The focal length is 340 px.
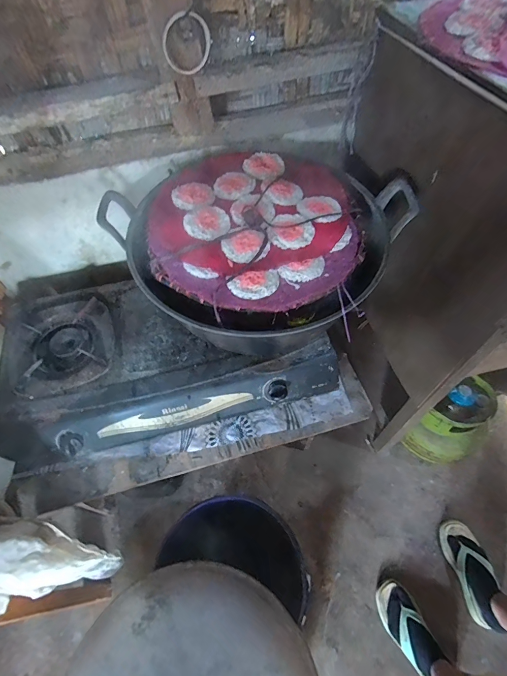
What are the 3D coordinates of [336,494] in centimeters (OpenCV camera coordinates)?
(26.4, 49.7, 108.7)

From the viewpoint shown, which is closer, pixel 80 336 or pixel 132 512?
pixel 80 336

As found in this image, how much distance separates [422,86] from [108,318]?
72.6 cm

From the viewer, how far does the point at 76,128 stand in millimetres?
782

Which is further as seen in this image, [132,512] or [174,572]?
[132,512]

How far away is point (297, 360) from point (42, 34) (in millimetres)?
789

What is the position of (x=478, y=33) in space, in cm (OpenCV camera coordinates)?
(32.1, -43.5, 48.8)

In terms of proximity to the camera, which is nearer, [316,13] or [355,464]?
[316,13]

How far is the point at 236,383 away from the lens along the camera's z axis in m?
0.704

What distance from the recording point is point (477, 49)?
1.543 ft

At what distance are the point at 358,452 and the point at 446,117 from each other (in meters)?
0.950

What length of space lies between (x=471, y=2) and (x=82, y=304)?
91.9 cm

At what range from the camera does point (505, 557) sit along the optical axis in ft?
3.080

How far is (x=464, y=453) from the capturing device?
3.122 feet

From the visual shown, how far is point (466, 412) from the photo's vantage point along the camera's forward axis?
3.155 feet

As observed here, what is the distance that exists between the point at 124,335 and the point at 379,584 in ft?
3.149

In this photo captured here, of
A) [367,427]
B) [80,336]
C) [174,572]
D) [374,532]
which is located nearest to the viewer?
[174,572]

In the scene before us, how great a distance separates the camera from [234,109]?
847 millimetres

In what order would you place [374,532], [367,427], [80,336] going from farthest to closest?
1. [367,427]
2. [374,532]
3. [80,336]

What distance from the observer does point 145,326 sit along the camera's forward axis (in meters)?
0.764

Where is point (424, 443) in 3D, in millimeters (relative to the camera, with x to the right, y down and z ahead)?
(504, 310, 1005)

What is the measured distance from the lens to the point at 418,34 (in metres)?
0.533

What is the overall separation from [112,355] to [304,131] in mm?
673
